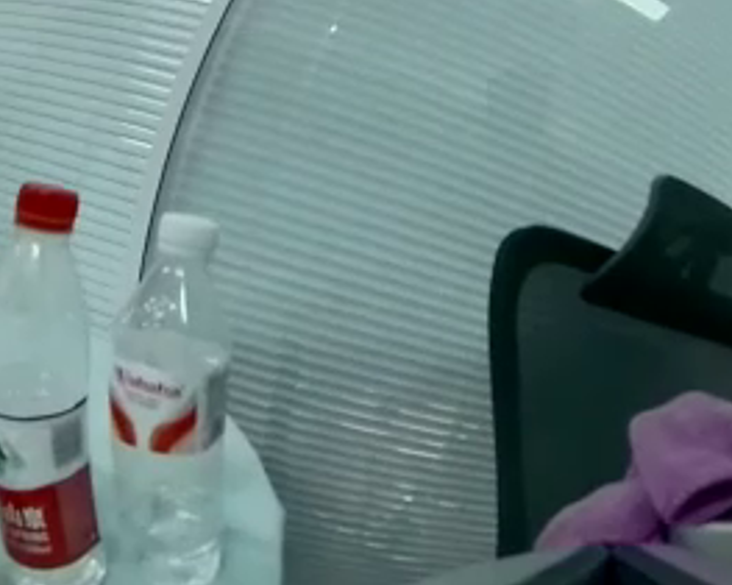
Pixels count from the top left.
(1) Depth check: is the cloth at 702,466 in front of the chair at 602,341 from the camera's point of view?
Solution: yes
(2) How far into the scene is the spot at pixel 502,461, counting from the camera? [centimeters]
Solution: 43.0
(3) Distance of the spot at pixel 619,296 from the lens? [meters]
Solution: 0.415
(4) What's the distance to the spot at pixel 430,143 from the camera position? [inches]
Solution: 26.3
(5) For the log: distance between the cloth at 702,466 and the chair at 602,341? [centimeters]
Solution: 38.7
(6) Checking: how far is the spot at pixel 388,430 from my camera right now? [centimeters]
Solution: 72.2
